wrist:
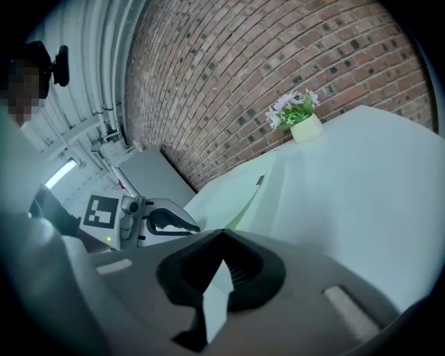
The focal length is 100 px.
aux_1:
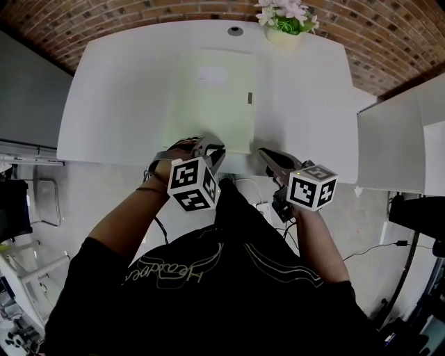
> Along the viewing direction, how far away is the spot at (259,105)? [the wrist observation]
45.2 cm
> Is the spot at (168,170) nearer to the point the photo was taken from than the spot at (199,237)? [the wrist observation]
no
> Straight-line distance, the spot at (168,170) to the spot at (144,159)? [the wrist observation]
30.8 cm
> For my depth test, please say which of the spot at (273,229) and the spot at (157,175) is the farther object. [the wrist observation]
the spot at (157,175)
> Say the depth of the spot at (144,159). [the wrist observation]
101.3 cm
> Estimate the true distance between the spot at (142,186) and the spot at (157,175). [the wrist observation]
21.2 cm
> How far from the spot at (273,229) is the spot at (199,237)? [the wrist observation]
14.9 cm
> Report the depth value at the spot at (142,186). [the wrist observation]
92.8 cm
